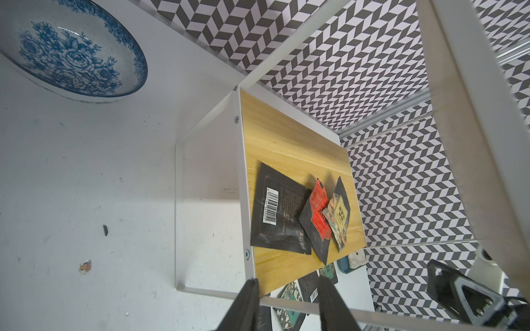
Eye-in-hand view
So how far away from us is the blue-and-white patterned bowl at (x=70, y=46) in this picture? A rough figure will do. Spell it out.
Answer:
two hundred seventeen millimetres
Which way must you shift to be aligned with the blue-and-white patterned bowl: left or right?
Answer:
left
